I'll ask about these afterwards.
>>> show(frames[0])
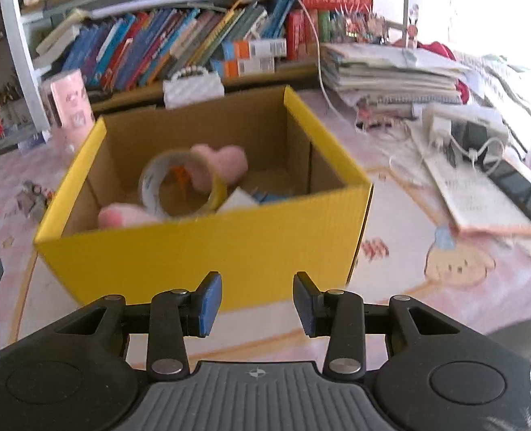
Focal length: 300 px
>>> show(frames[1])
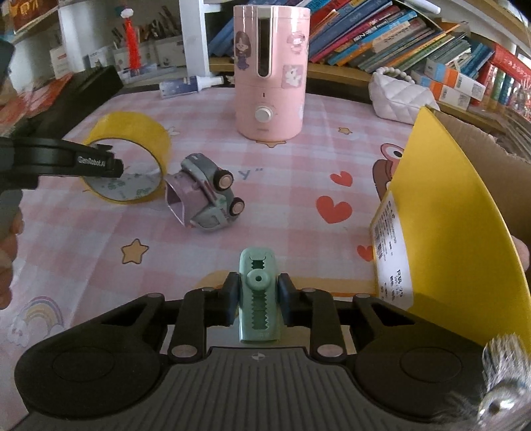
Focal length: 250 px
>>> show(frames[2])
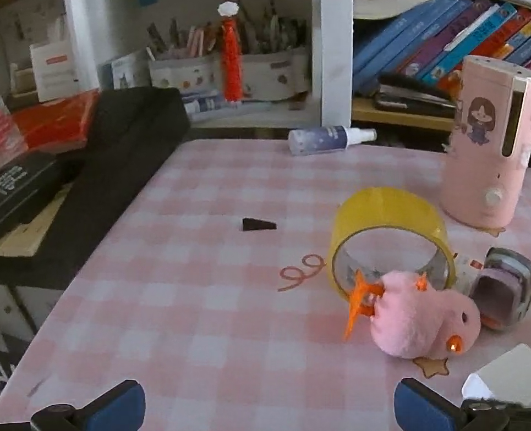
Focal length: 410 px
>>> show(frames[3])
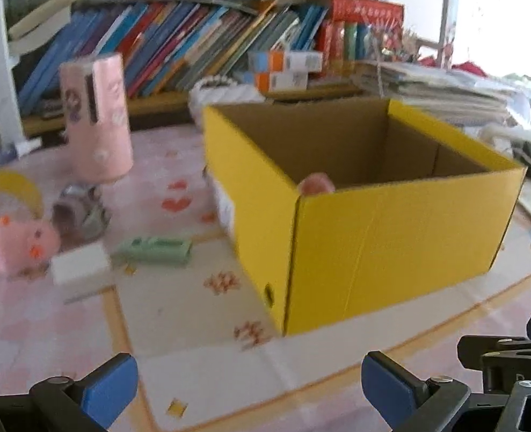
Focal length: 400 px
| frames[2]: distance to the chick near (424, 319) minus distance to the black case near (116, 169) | -0.212 metres |
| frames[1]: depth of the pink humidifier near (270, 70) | 0.212 metres |
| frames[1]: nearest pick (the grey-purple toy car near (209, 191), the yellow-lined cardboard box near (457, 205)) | the yellow-lined cardboard box |
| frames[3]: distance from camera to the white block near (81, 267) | 0.310 metres |
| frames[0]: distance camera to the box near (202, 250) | 0.194 metres |
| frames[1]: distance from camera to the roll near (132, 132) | 0.173 metres |
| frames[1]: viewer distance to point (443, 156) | 0.094 metres |
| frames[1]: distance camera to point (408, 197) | 0.131 metres |
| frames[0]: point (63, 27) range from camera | 0.470 metres |
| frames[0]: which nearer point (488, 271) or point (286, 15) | point (488, 271) |
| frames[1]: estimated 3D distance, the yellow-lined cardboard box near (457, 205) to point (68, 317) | 0.257 metres |
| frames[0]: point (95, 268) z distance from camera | 0.186 metres |
